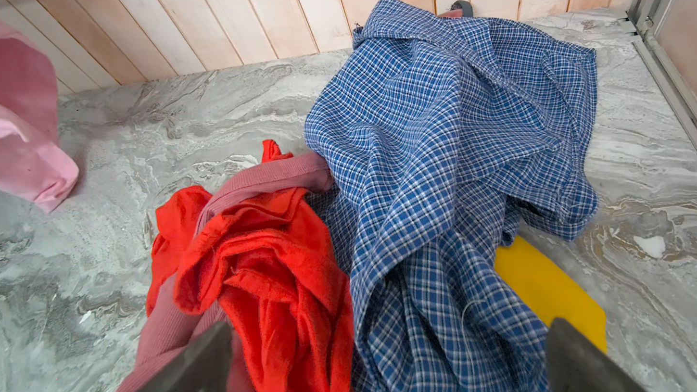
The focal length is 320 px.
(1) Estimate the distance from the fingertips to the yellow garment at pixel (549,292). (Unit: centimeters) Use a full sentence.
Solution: The gap between the jaw tips and the yellow garment at pixel (549,292) is about 16.6 centimeters.
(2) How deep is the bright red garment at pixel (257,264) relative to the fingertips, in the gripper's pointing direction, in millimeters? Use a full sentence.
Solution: Looking down the gripper's axis, the fingertips are behind the bright red garment at pixel (257,264) by 84 millimeters.
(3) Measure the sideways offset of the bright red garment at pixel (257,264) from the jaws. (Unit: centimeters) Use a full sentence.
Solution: The arm's lateral step to align the jaws with the bright red garment at pixel (257,264) is 7.6 centimeters left.
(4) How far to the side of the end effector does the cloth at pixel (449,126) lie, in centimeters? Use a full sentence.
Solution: To line the gripper up with the cloth at pixel (449,126), it needs to move 4.1 centimeters right.
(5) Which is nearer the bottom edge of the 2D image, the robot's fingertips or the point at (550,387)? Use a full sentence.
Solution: The point at (550,387) is closer to the bottom edge than the robot's fingertips.
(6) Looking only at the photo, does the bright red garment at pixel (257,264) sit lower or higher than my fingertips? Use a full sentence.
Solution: The bright red garment at pixel (257,264) is higher in the photo.
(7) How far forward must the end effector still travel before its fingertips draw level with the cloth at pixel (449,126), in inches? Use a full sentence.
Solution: The forward offset of the cloth at pixel (449,126) from the gripper's fingertips along the tool axis is 5.0 inches.
